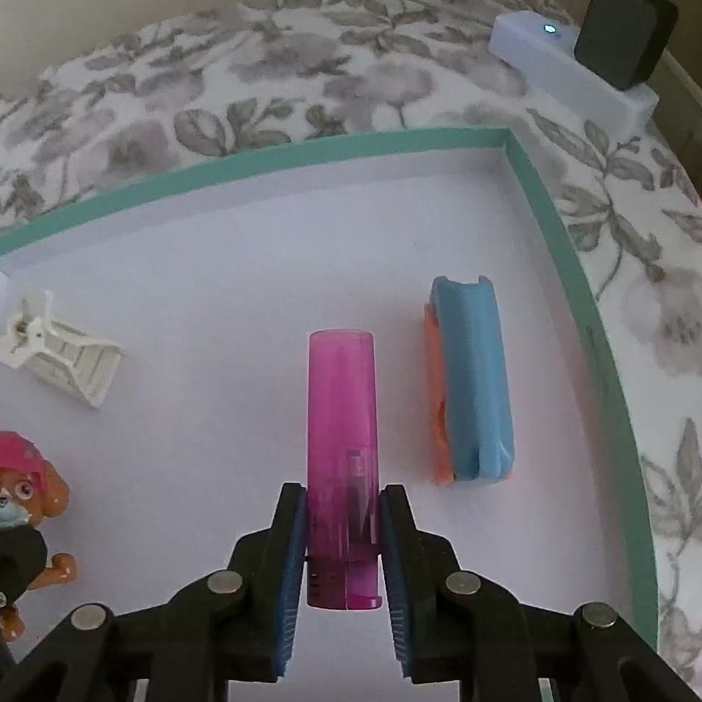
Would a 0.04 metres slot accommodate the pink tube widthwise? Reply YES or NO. YES
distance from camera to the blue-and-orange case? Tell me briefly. The blue-and-orange case sits about 0.129 metres away.
